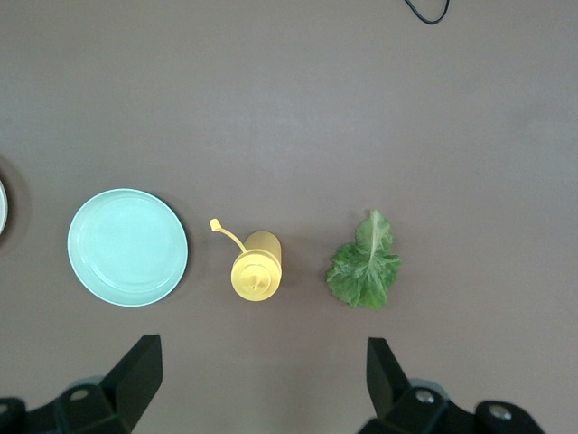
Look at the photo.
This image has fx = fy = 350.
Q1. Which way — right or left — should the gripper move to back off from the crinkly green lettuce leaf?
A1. left

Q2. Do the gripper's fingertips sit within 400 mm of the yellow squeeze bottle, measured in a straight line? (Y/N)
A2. Y

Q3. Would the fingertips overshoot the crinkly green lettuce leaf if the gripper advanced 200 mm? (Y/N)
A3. N

